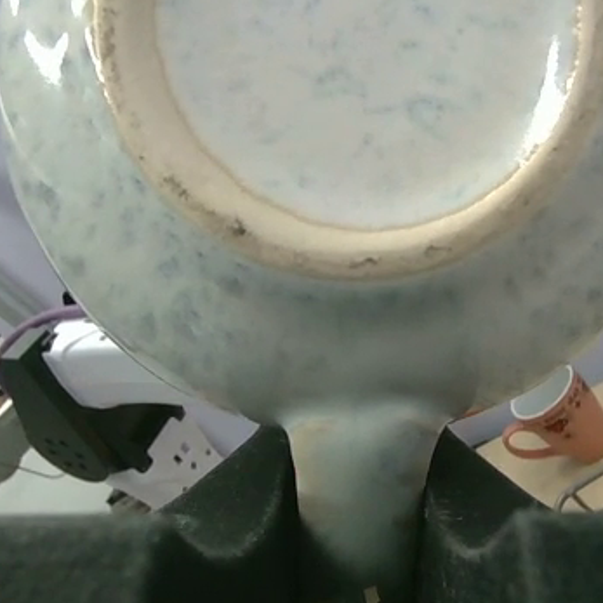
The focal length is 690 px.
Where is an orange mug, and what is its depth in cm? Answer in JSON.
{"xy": [560, 410], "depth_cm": 60.5}
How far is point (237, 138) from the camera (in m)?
0.07
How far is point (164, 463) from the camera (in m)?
0.48
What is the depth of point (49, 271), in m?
0.80
